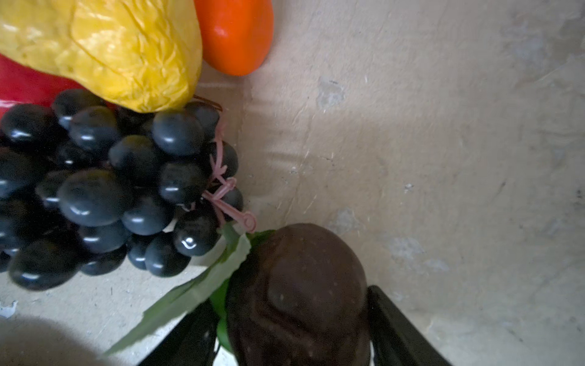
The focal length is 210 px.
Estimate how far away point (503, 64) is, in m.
0.113
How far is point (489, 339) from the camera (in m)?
0.107
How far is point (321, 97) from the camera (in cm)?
12.0
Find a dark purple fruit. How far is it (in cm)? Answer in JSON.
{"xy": [94, 196], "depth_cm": 6.4}
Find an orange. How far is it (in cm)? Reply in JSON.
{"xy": [236, 23], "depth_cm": 9.2}
